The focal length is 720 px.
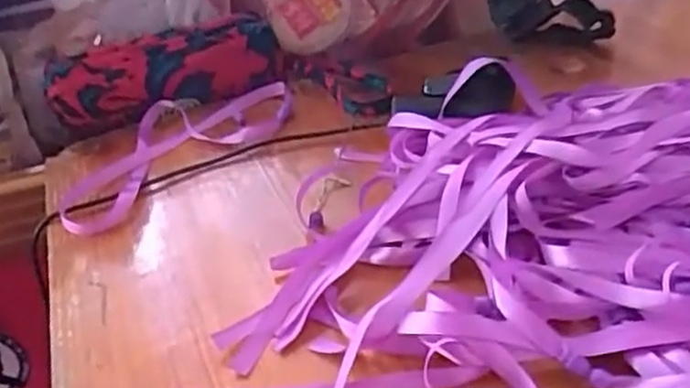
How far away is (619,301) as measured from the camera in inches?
12.21

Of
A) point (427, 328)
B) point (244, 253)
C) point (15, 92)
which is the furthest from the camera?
point (15, 92)

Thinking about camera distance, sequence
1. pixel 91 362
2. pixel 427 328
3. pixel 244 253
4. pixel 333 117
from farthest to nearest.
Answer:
pixel 333 117, pixel 244 253, pixel 91 362, pixel 427 328

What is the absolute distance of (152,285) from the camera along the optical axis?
39.7 centimetres

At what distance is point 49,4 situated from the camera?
571 millimetres

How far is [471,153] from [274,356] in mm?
156

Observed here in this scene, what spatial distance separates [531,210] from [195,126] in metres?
0.281

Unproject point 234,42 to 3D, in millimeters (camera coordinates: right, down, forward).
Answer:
(-91, -124, 590)

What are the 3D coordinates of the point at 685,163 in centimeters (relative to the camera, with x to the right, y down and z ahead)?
(17.0, -1.5, 35.8)

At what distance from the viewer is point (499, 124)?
0.416 metres

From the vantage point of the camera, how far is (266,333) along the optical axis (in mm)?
346

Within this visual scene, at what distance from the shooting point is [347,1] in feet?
2.133

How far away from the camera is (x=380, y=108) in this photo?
0.513 metres

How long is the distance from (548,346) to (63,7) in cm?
47.0

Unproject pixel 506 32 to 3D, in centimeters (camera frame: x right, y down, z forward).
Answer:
(14.3, -14.3, 63.8)

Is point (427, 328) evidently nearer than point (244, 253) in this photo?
Yes

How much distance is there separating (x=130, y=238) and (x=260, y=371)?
0.156m

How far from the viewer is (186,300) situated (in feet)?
1.253

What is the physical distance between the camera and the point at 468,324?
11.93 inches

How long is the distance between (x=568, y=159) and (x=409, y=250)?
0.094 m

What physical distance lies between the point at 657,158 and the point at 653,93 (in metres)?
0.075

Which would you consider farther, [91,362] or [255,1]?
[255,1]

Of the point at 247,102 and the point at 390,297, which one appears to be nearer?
the point at 390,297
